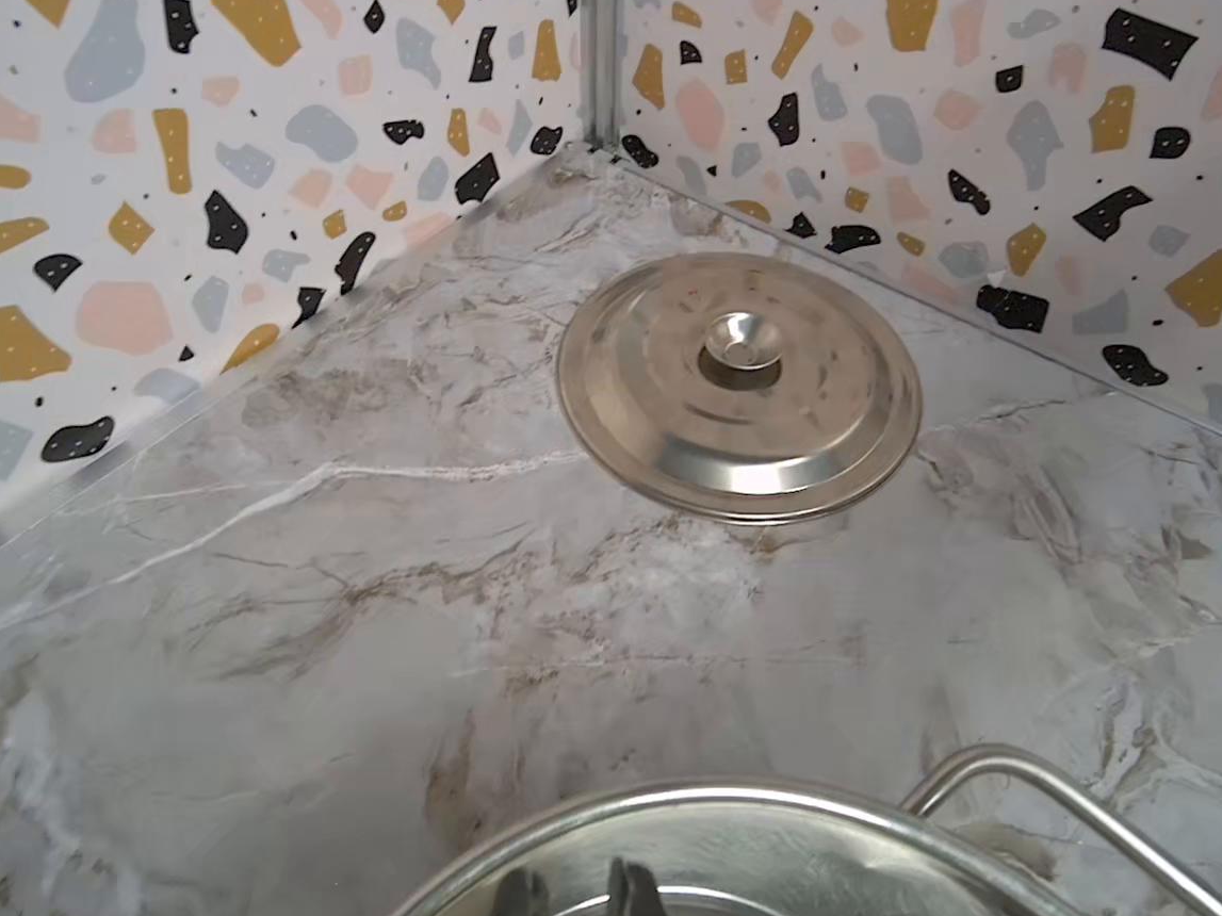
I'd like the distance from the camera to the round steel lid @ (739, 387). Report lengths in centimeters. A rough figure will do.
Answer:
50 centimeters
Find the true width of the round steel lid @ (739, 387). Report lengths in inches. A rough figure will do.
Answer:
10 inches
